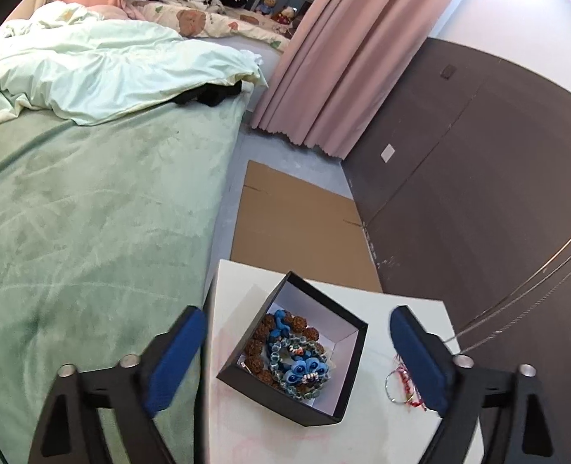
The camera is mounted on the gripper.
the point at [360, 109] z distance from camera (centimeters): 141.9
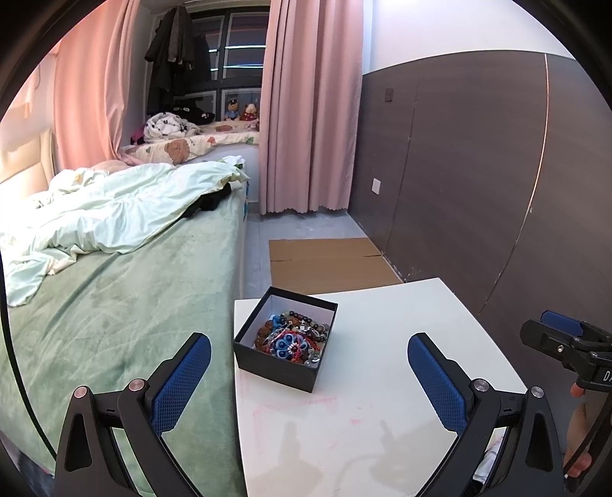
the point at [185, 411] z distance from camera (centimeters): 21.9
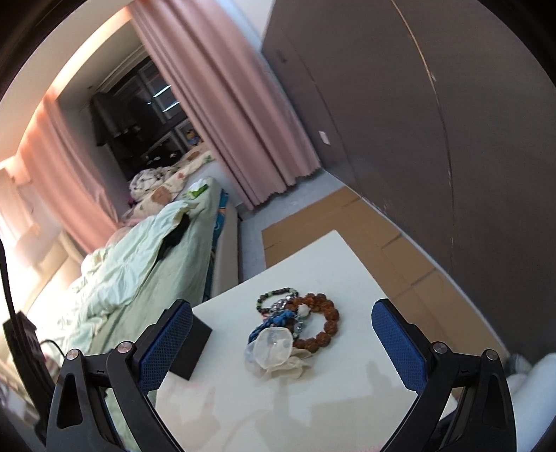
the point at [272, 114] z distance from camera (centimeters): 148.5
